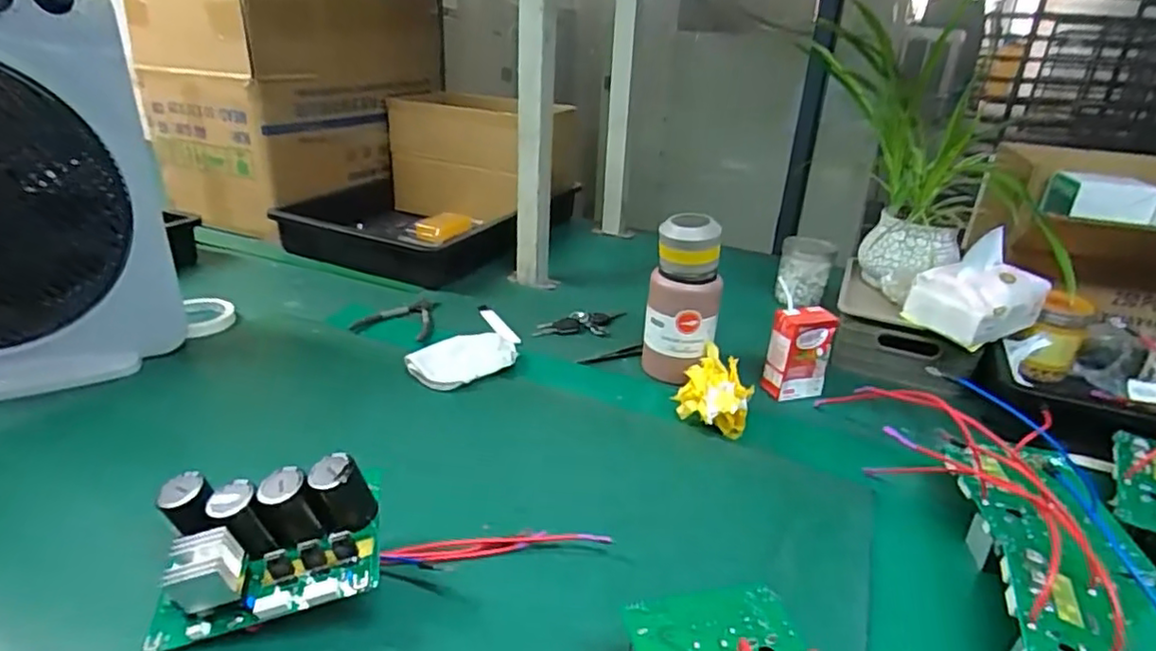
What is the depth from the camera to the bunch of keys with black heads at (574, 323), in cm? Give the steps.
Edges: (533, 334), (625, 313)
Real size parallel to the image plane ≈ 14.0 cm
Apparent size = √((625 − 533)² + (334 − 313)²) = 94 px
Focal length ≈ 640 px
Distance from the camera = focal length × real size / apparent size = 640 × 14.0 / 94 = 95.3 cm
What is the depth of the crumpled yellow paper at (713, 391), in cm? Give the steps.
Edges: (714, 343), (684, 420)
Real size parallel to the image plane ≈ 9.6 cm
Apparent size = √((714 − 684)² + (420 − 343)²) = 83 px
Distance from the camera = focal length × real size / apparent size = 640 × 9.6 / 83 = 74.0 cm
